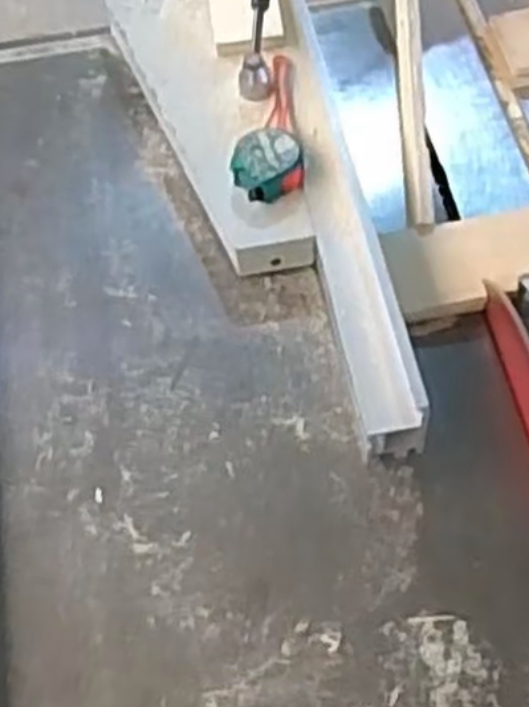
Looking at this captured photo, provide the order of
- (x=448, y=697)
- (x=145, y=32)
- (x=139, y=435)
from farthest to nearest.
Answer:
(x=145, y=32) > (x=139, y=435) > (x=448, y=697)

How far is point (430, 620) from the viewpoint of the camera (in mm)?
781

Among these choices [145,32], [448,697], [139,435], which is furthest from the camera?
[145,32]

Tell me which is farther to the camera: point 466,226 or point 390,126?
point 390,126

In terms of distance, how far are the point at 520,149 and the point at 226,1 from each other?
334mm

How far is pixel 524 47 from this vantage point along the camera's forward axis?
107.2 cm

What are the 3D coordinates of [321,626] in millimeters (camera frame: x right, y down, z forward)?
(43, 201, 784)

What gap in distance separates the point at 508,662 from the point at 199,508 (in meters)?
0.262

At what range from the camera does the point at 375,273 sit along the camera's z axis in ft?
2.839

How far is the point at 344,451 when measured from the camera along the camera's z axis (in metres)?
0.863

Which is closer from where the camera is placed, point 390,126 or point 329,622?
point 329,622

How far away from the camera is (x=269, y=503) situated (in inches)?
33.18

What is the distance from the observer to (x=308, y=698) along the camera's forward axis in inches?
29.81

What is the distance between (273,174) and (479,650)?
433 millimetres

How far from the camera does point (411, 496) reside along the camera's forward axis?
838 mm

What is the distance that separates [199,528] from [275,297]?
22.2 centimetres

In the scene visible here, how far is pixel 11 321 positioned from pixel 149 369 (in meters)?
0.130

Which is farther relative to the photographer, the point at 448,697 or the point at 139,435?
the point at 139,435

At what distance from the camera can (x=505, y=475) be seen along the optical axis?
2.750ft

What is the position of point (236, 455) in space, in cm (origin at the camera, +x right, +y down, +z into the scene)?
(-2.2, 8.3, 86.7)

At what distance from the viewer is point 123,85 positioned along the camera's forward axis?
3.529 feet

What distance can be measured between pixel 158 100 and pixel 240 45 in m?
0.097

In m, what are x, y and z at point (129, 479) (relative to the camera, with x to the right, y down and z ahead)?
(-0.108, 0.100, 0.856)
